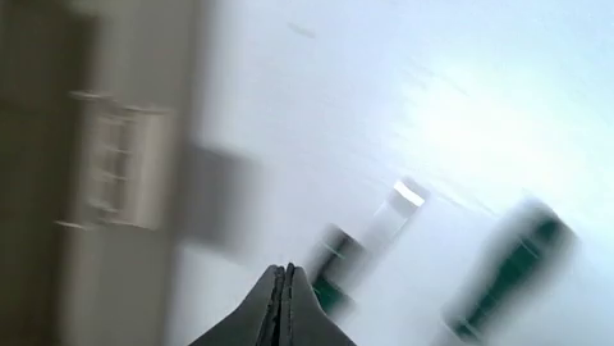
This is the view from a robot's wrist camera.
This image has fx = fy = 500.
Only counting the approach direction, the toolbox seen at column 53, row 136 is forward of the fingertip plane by 302 millimeters.
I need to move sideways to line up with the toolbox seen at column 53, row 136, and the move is 254 millimeters left.
